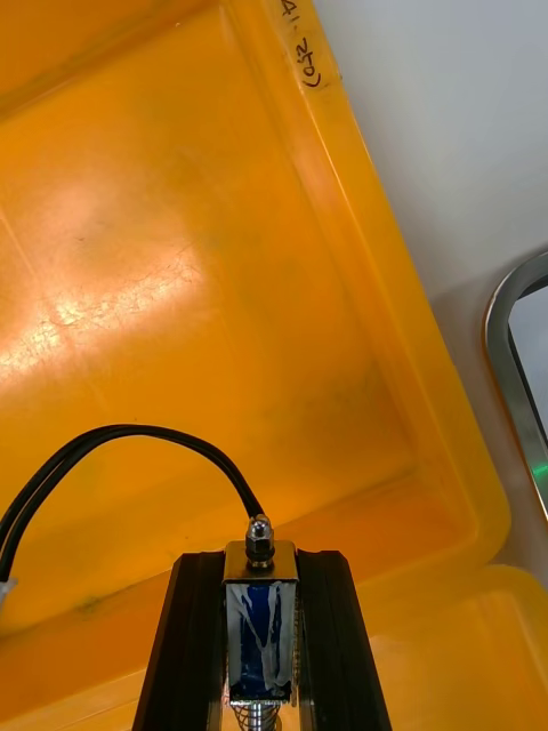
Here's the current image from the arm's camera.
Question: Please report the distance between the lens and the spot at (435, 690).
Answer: 0.30 m.

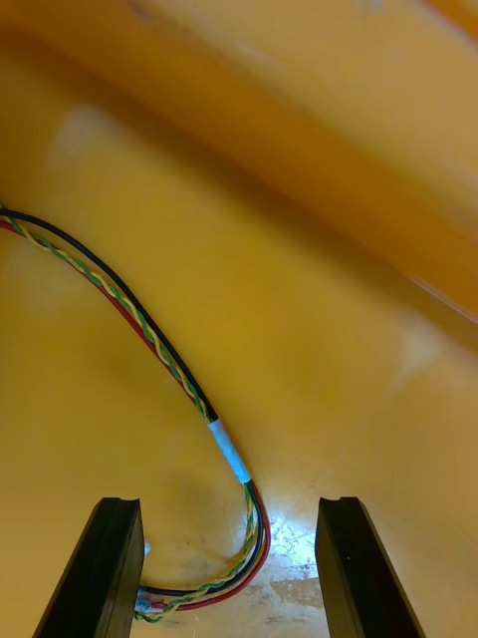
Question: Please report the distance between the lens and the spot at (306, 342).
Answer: 0.12 m.

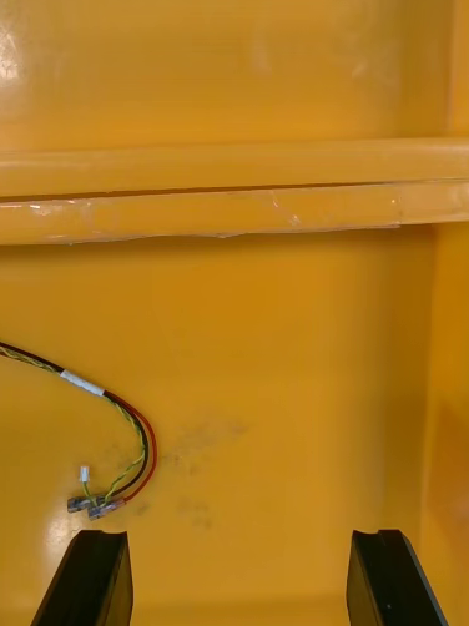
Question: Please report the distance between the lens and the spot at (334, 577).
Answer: 0.30 m.

